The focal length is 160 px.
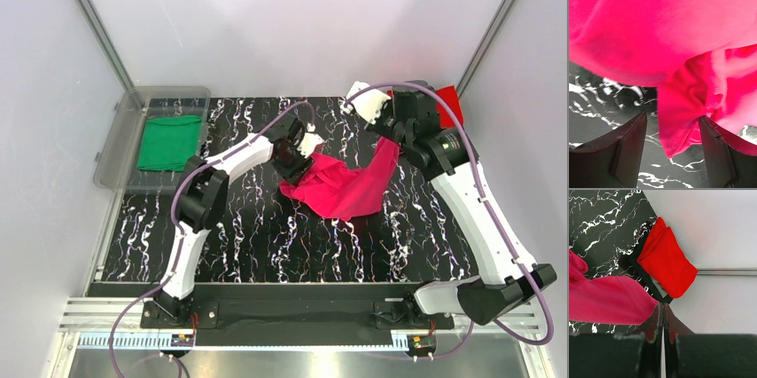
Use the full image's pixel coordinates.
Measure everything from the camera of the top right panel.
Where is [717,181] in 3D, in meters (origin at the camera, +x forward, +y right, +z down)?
(0.085, 0.029, 0.048)

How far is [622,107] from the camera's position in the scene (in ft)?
0.55

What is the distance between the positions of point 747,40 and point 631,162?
109 mm

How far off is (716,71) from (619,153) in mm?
89

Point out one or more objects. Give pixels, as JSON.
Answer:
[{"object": "magenta-pink cloth t-shirt", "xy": [682, 58]}]

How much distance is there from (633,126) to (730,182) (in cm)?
6.7

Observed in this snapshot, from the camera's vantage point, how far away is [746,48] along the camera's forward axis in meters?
0.12

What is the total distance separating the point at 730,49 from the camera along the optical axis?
12.0 centimetres

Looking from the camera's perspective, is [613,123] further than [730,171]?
Yes

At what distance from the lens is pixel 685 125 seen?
0.495 ft

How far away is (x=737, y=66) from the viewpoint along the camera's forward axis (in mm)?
126

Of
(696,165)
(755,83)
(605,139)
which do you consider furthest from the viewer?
(696,165)

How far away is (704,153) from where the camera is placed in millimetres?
119

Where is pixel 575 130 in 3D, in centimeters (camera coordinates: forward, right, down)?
(18.0, -9.4, 4.0)

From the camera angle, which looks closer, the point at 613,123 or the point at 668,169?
the point at 613,123

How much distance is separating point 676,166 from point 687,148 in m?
0.03

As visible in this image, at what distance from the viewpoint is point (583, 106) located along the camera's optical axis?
0.17 m

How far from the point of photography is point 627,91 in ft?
0.53
